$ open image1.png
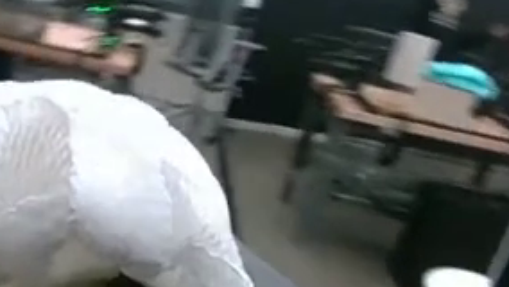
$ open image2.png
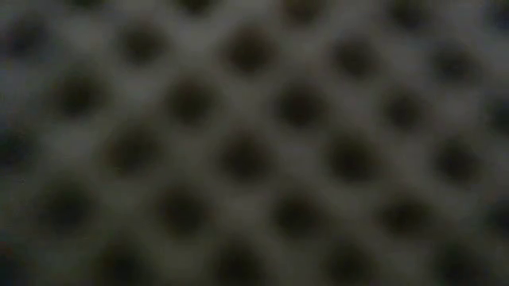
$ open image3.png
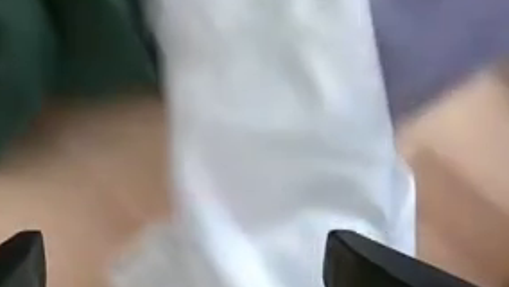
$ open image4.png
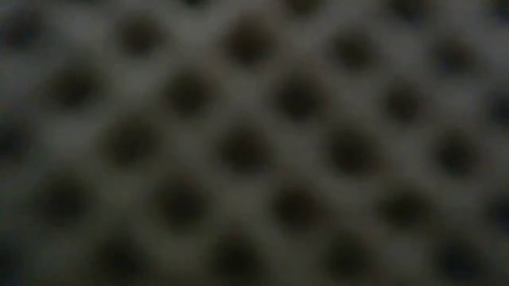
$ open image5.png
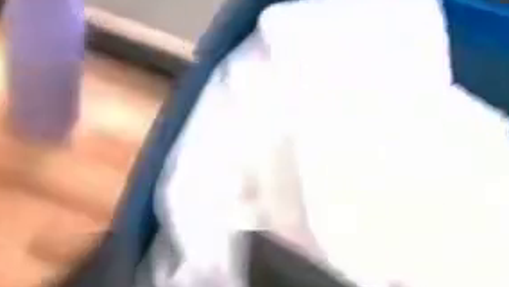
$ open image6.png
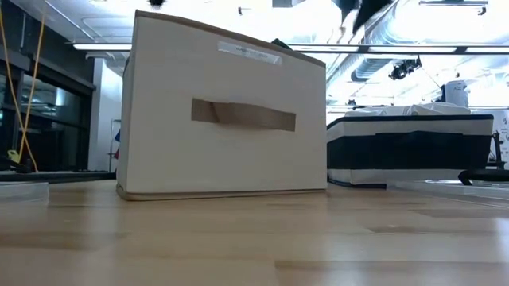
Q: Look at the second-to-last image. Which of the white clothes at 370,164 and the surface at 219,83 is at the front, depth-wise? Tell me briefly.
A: I'd say the white clothes at 370,164.
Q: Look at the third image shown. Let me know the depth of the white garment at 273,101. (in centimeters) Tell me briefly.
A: Roughly 21.5 cm.
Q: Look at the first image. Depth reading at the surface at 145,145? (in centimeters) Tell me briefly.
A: It's 8.2 cm away.
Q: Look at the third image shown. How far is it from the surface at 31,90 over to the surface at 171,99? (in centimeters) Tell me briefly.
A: Around 5.4 cm.
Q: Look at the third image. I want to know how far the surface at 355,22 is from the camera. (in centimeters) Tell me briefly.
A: Roughly 20.4 cm.
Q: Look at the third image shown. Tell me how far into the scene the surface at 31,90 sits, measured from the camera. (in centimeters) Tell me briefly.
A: Roughly 20.9 cm from the viewpoint.
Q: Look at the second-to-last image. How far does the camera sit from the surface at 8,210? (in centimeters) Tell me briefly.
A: The depth is 40.1 cm.
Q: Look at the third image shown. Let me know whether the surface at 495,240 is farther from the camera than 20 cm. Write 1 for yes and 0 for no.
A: 1
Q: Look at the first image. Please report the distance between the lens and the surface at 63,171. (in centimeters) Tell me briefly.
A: About 7.5 cm.
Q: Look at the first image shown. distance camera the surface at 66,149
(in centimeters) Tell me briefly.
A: About 7.7 cm from the camera.
